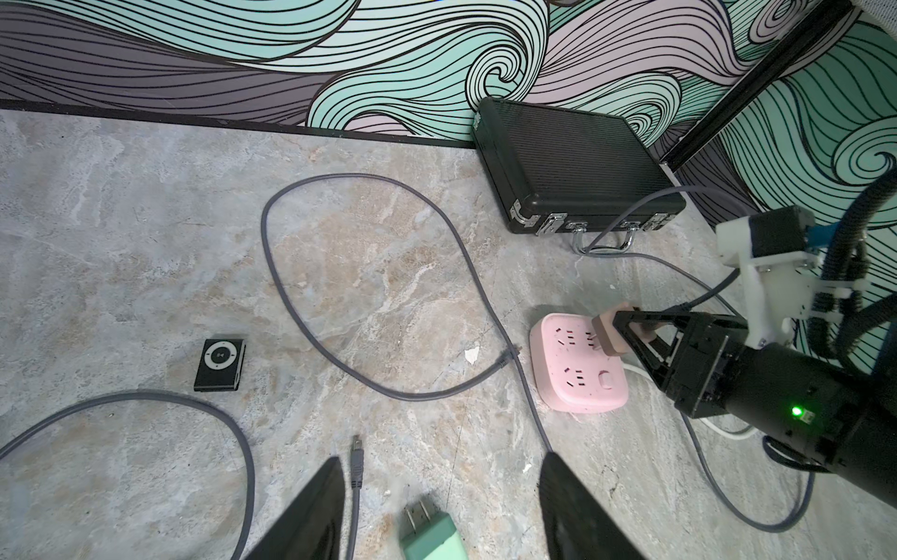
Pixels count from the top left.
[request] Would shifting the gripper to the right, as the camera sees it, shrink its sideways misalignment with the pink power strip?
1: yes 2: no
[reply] 1
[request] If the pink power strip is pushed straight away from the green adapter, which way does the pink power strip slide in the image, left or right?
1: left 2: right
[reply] 2
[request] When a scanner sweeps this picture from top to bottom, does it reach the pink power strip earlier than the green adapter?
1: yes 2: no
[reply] 1
